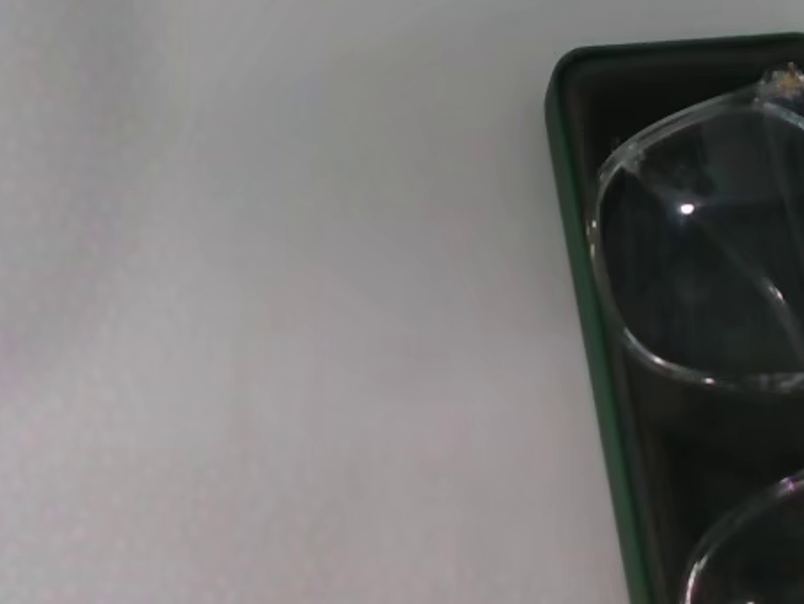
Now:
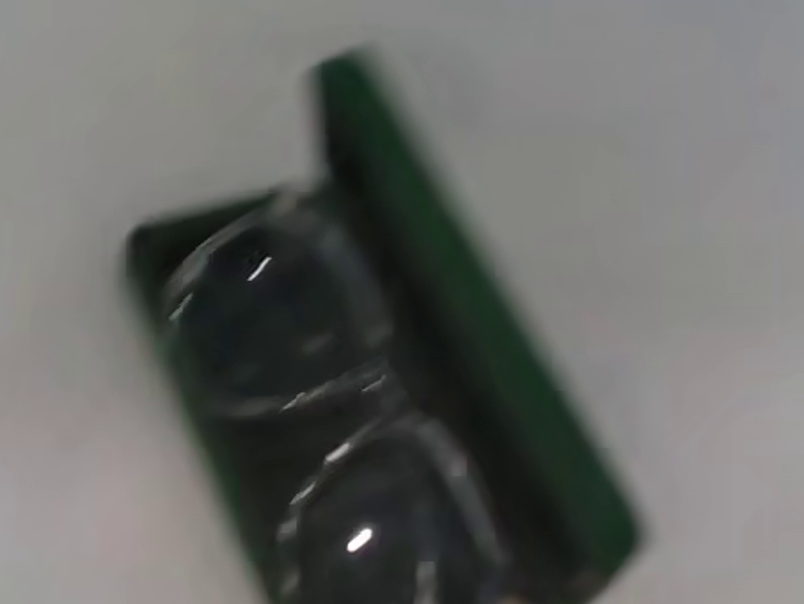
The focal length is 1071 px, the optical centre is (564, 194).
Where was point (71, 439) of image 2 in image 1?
[400, 300]
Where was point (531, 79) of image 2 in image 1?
out of view
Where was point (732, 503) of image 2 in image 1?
out of view
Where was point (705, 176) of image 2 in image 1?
out of view
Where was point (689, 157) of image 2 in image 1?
out of view
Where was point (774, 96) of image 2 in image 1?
out of view
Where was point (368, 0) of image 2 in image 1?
out of view
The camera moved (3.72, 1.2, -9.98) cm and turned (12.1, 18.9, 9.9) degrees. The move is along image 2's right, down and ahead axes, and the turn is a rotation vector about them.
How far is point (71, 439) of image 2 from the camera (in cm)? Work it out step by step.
In image 1: (400, 300)
Lens distortion: small
With the camera's turn undone = (400, 300) rotated by (-12.1, -18.9, -9.9) degrees = (32, 631)
Disparity in y = 631 - 439 = 192 px
Pixels from centre = 631 - 194 = 437 px
Depth = (focal length * move down - pixels from centre * move ahead) / disparity = (1071 * 1.2 - 437 * (-9.98)) / 192 = (1285.2 - (-4361.26)) / 192 = 5646.46 / 192 = 29.4 cm
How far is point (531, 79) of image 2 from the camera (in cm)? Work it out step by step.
In image 1: out of view, so can't triangulate
Depth by eye: about 42.9 cm
